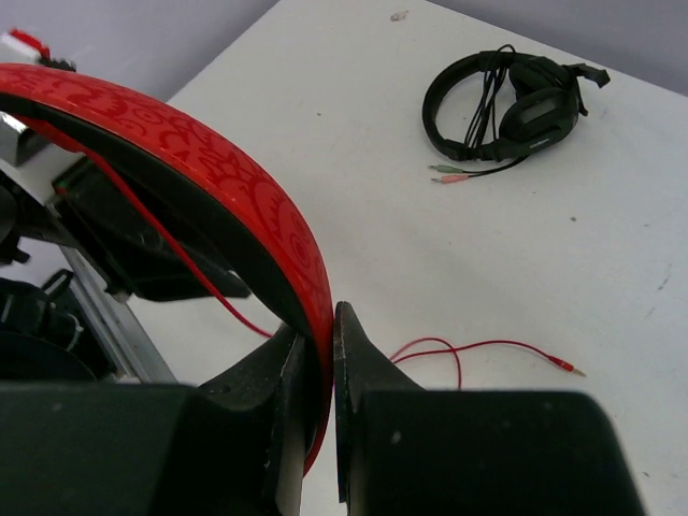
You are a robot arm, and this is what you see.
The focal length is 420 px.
Q1. In this image, is point 261,203 over 4.6 centimetres away from the camera?
A1. Yes.

Q2. quick check: point 88,269 or point 45,55 closer to cam? Use a full sentence.
A2. Weighing point 88,269 against point 45,55 for camera distance, the nearer is point 45,55.

Q3. Is the distance from the camera to point 435,181 greater than the distance to point 194,182?
A3. Yes.

Q4. camera to point 416,118 distance pls
Report lengths in cm. Use a full sentence.
A4. Relative to the camera, point 416,118 sits at a depth of 61.7 centimetres.

Q5. What's the camera depth reading for point 419,334, in cm? Use a full sentence.
A5. The distance from the camera to point 419,334 is 48.7 centimetres.

Q6. How much is the distance from point 419,334 to point 416,118, in cm? Use a full sentence.
A6. A string stretched from point 419,334 to point 416,118 would measure 32.3 centimetres.

